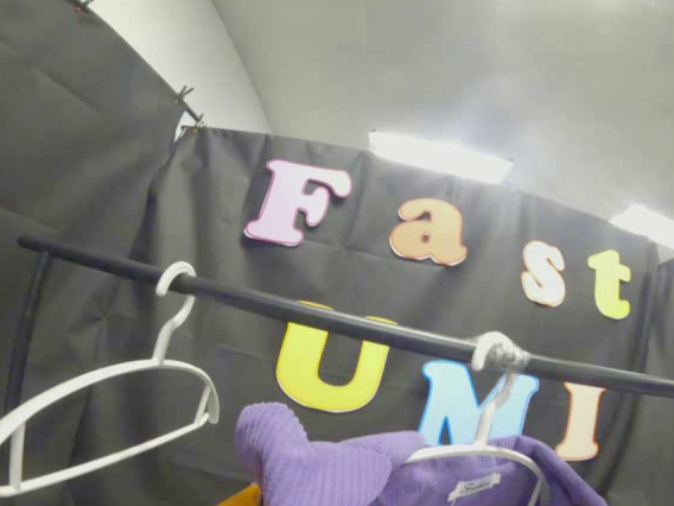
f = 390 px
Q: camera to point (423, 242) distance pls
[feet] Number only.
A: 4.0
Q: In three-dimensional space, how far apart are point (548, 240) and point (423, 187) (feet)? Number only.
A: 1.7
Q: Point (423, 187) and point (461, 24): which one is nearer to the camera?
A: point (423, 187)
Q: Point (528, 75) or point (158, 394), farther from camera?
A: point (528, 75)
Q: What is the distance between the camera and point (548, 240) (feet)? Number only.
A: 4.1
